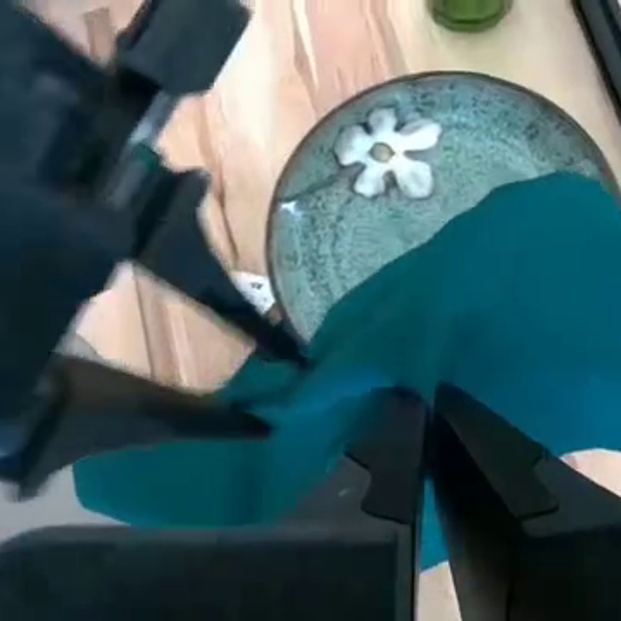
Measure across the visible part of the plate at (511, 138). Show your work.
Real size: about 19.7 cm
Edge pixels: (267, 249), (554, 106)
Apparent size = sqrt((554 - 267)^2 + (249 - 106)^2) = 321 px
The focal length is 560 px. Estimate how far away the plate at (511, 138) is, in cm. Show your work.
Depth = focal length * real size / apparent size = 560 * 19.7 / 321 = 34.4 cm
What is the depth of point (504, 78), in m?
0.374
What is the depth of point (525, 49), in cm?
37.7
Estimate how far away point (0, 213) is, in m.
0.089
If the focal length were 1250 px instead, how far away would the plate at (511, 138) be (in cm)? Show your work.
Depth = focal length * real size / apparent size = 1250 * 19.7 / 321 = 76.7 cm
